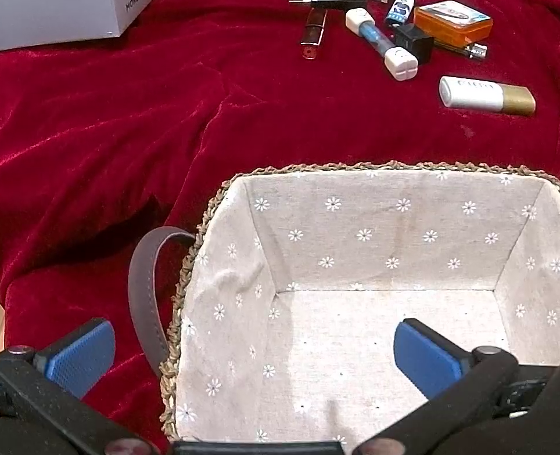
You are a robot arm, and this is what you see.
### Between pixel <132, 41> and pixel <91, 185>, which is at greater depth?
pixel <132, 41>

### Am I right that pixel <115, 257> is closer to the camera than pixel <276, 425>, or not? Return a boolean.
false

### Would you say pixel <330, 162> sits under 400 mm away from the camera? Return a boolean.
true

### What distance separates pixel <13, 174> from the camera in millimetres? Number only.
290

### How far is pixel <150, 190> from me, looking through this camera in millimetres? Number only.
280

